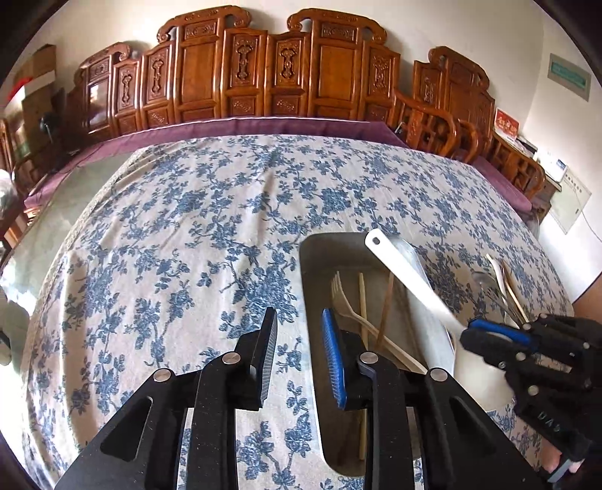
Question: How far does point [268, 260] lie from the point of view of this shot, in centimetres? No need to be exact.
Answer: About 27cm.

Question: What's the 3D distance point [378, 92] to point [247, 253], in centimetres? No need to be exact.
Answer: Approximately 120cm.

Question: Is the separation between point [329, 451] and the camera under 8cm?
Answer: no

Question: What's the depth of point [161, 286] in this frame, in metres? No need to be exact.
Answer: Close to 0.23m.

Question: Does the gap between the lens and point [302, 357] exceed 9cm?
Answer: yes

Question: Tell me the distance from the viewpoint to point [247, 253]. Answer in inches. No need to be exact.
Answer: Maybe 11in.

